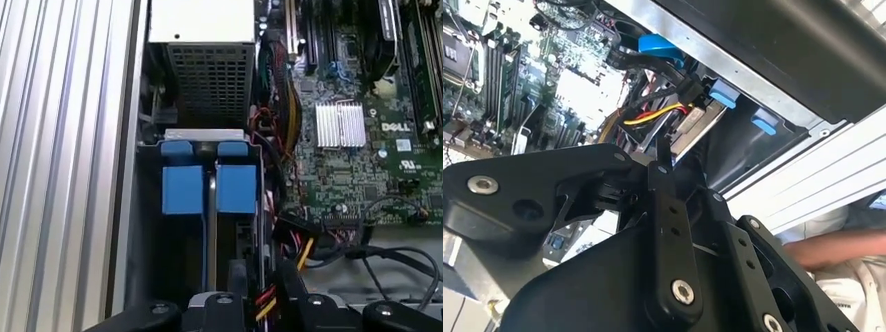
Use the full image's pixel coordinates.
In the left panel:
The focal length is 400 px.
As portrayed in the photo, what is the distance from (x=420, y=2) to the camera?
39.4 centimetres

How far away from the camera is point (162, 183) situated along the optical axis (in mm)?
216

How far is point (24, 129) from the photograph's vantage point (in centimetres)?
40.5

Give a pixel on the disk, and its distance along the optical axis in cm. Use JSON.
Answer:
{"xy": [183, 191], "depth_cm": 21.5}

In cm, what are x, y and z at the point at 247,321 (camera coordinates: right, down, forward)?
(0.7, 4.2, 10.7)

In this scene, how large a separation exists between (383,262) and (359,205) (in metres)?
0.054

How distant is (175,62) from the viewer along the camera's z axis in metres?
0.254

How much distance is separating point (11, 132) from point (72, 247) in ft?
0.449

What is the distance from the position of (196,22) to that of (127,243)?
13.5 centimetres

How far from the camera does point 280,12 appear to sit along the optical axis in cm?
40.8

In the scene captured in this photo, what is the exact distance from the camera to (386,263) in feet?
1.131

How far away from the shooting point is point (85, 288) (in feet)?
1.178

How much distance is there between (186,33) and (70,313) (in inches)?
10.43

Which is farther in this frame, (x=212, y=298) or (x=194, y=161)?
(x=194, y=161)

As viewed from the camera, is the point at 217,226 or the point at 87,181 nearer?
the point at 217,226

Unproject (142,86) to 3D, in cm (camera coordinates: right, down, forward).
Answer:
(-4.6, -4.7, 23.2)

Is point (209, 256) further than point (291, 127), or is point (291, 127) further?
point (291, 127)

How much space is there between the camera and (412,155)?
1.190 feet
